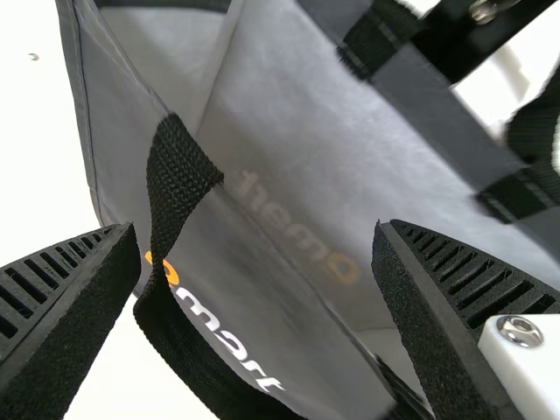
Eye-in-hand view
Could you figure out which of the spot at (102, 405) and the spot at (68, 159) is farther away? It's the spot at (68, 159).
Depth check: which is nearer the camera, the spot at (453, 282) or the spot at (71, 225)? Going with the spot at (453, 282).
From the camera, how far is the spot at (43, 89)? 0.50 m, roughly.
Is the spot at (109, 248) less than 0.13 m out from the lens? yes
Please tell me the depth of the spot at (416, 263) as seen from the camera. Approximately 0.09 m.
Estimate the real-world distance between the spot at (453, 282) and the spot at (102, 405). The distance is about 0.44 m.
